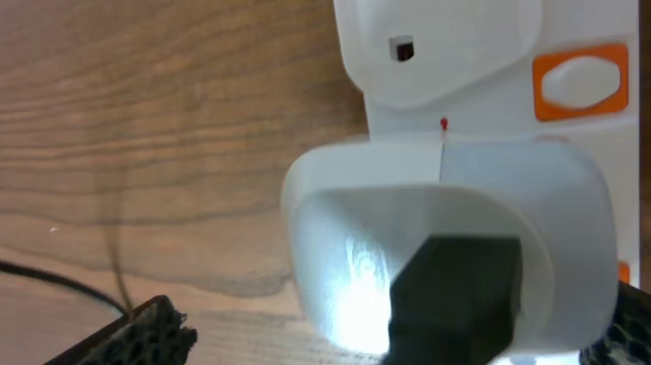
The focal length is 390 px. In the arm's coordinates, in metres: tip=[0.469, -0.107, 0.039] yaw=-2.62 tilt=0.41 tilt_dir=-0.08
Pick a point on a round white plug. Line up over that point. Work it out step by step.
Round white plug: pixel (474, 212)
Spot straight below the gripper: (358, 316)
Gap right in the picture ~ 0.026 m
Gap up in the picture ~ 0.032 m
Picture right, in the arm's axes = (cos(yaw), sin(yaw)) = (cos(-2.62), sin(-2.62)) = (-0.867, -0.498)
Picture up, in the arm's axes = (-sin(yaw), cos(yaw)) = (0.498, -0.867)
Move = gap right * picture right + gap up * picture up = 0.026 * (-0.867, -0.498) + 0.032 * (0.498, -0.867) = (-0.007, -0.041) m
New position = tip + move = (0.469, -0.107) + (-0.007, -0.041) = (0.462, -0.148) m
Distance to move = sqrt((-0.007)**2 + (-0.041)**2) = 0.042 m
Lined up to begin with (within 0.02 m)? 0.042 >= 0.02, so no
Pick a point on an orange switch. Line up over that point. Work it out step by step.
Orange switch: pixel (581, 82)
Spot straight below the gripper: (358, 316)
Gap right in the picture ~ 0.046 m
Gap up in the picture ~ 0.056 m
Picture right, in the arm's axes = (cos(yaw), sin(yaw)) = (cos(-2.62), sin(-2.62)) = (-0.867, -0.498)
Picture up, in the arm's axes = (-sin(yaw), cos(yaw)) = (0.498, -0.867)
Move = gap right * picture right + gap up * picture up = 0.046 * (-0.867, -0.498) + 0.056 * (0.498, -0.867) = (-0.012, -0.071) m
New position = tip + move = (0.469, -0.107) + (-0.012, -0.071) = (0.457, -0.178) m
Distance to move = sqrt((-0.012)**2 + (-0.071)**2) = 0.072 m
Lined up to begin with (within 0.02 m)? 0.072 >= 0.02, so no
